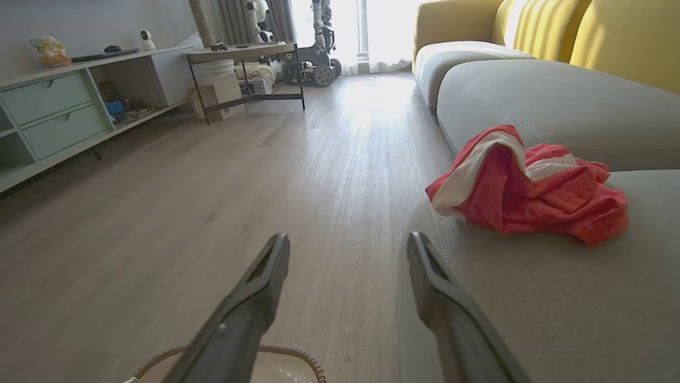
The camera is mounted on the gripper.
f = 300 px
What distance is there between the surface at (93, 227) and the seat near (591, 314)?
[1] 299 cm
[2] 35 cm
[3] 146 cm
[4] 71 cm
[3] 146 cm
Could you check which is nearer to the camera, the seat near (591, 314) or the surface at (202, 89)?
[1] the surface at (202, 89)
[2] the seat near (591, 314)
[2] the seat near (591, 314)
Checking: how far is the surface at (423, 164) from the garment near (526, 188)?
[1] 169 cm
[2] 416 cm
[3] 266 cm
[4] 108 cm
[4] 108 cm
